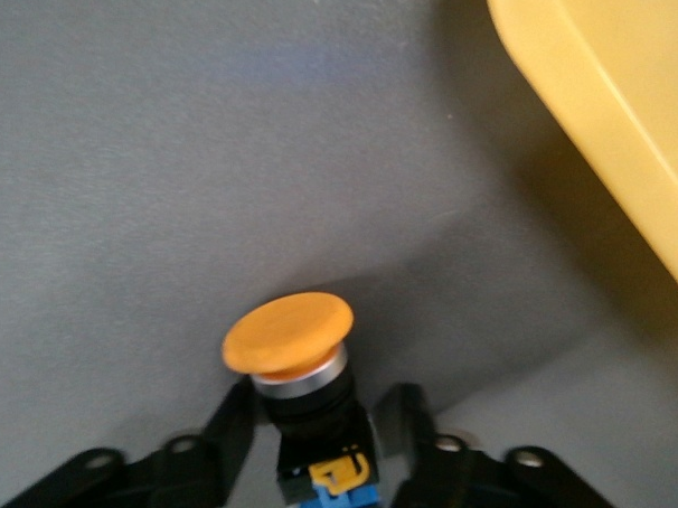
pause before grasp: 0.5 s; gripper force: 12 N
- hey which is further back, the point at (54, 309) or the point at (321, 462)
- Looks like the point at (54, 309).
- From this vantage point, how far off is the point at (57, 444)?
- I'd estimate 150 mm.
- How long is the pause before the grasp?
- 0.5 s
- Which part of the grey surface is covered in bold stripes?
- None of it is striped; the grey surface is plain.
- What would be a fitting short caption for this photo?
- Push button near a robot's gripper
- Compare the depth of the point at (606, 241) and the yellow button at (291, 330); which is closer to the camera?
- The closer one is the yellow button at (291, 330).
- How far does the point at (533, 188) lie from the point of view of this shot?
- The depth is 134 mm.
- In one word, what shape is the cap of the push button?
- Round
